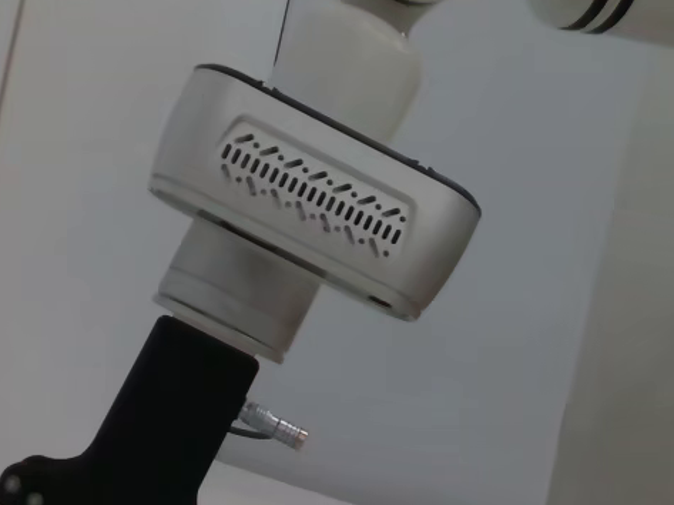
[INFO] farther item, the spot at pixel column 54, row 468 vs the spot at pixel column 619, row 67: spot at pixel column 619, row 67
[INFO] distance from camera to the spot at pixel column 547, row 390 (mm): 887
[INFO] farther from lens, the spot at pixel column 443, row 43 or the spot at pixel column 24, row 360: spot at pixel column 443, row 43
[INFO] closer to viewer the spot at pixel column 285, row 465 vs the spot at pixel column 647, row 485: spot at pixel column 285, row 465
[INFO] distance the spot at pixel column 619, row 67 to the spot at pixel column 547, row 390 (mm): 340
[INFO] the spot at pixel column 24, row 360 distance from the spot at pixel column 647, row 485 (mm): 1125
